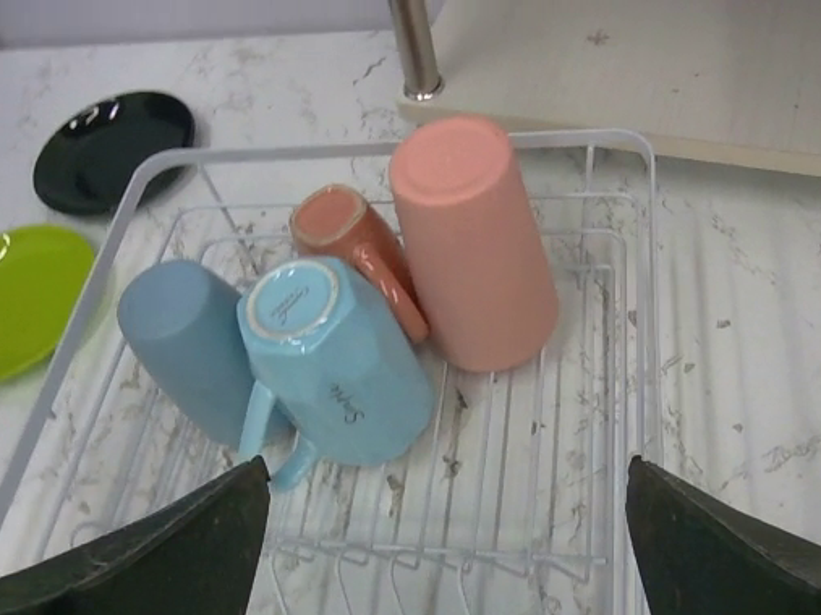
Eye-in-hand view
(1) On the screen, which way vertically is the rack @ (447, 610) from the salmon-pink mug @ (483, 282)? Up or down?
Solution: down
(2) Is the salmon-pink mug on the right-hand or left-hand side of the light-blue cup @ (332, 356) in this picture?
Solution: right
(3) Is the salmon-pink mug too wide to fit between gripper fingers that open to 3.2 cm?
Solution: Yes
(4) To be placed on the rack @ (447, 610), does the light-blue cup have to go down or up in the frame?
Solution: down
